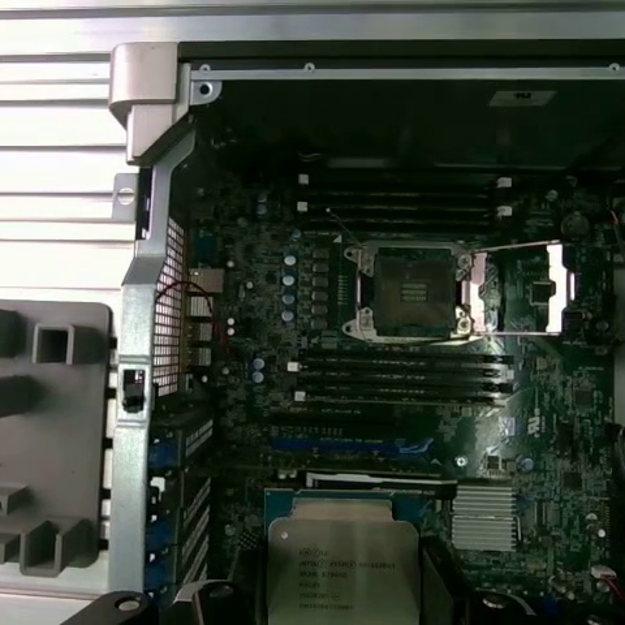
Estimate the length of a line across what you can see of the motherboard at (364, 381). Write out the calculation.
True size ≈ 29.5 cm
Endpoints: (200, 378), (613, 388)
Size in the image = √((613 - 200)² + (388 - 378)²) = 413 px
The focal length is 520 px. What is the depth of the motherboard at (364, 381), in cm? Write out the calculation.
Distance = focal length · true size / size in the image = 520 · 29.5 / 413 = 37.1 cm
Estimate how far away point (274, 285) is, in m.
0.382
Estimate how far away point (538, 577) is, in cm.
35.7
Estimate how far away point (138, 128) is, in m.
0.247
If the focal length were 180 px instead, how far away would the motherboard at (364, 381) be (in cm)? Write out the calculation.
Distance = focal length · true size / size in the image = 180 · 29.5 / 413 = 12.9 cm
